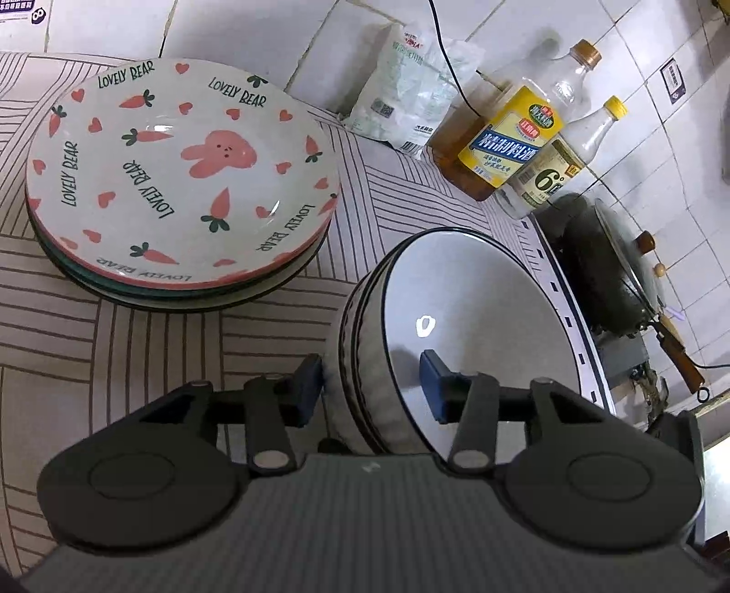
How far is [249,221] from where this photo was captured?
7.08 inches

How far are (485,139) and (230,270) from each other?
33.3 centimetres

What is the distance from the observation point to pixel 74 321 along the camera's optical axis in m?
0.112

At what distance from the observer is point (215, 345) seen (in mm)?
151

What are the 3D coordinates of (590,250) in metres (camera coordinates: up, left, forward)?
(0.086, -0.369, 0.481)

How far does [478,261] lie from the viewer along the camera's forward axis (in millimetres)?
177

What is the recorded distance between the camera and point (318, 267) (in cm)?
21.4

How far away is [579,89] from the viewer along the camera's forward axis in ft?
0.917

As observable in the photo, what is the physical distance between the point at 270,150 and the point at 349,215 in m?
0.079

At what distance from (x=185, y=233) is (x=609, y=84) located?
49.9 centimetres

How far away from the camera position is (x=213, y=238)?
0.533ft

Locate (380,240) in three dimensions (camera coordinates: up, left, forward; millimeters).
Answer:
(48, -10, 265)

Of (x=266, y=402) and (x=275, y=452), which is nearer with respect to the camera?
(x=275, y=452)

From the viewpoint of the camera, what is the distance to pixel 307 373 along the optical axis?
4.50 inches

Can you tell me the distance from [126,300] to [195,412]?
70 millimetres

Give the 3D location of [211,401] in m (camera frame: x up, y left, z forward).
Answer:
(-0.028, 0.043, 0.086)

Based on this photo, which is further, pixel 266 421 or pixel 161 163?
pixel 161 163

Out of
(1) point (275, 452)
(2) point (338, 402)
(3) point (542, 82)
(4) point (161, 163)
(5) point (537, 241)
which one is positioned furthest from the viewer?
(5) point (537, 241)

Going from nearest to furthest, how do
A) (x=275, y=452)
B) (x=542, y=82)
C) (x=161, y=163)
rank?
(x=275, y=452), (x=161, y=163), (x=542, y=82)

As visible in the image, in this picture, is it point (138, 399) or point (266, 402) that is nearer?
point (266, 402)

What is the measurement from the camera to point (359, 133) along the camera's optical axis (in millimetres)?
329

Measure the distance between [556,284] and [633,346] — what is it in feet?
1.653

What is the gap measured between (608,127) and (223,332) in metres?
0.488
